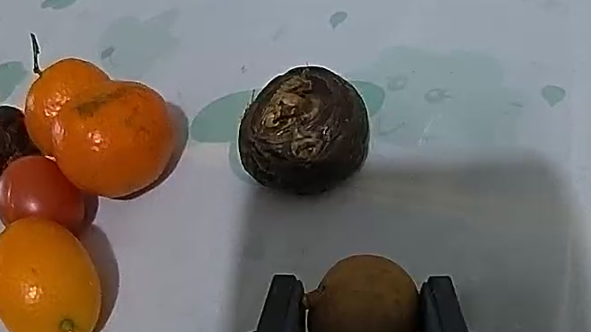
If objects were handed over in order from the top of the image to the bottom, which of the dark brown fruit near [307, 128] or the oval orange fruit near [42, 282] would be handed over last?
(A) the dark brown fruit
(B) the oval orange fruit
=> B
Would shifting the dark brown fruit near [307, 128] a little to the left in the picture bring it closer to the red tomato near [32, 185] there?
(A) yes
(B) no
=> A
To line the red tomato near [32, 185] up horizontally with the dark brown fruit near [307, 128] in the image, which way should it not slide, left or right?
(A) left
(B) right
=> A
